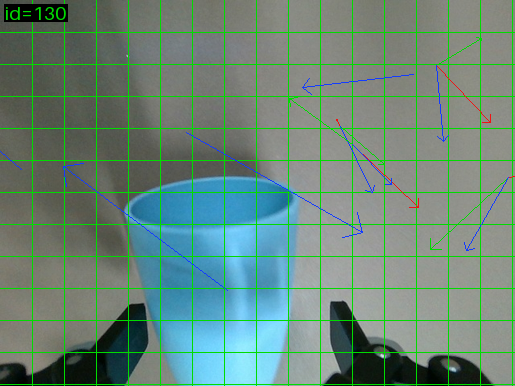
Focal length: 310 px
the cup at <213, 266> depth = 0.117 m.
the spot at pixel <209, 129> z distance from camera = 0.182 m.
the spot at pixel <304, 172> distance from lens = 0.198 m.
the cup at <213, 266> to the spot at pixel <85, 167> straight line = 0.105 m.
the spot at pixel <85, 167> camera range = 0.172 m.
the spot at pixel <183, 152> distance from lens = 0.182 m.
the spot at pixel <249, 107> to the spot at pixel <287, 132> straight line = 0.028 m.
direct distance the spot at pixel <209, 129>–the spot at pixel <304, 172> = 0.065 m.
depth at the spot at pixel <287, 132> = 0.191 m.
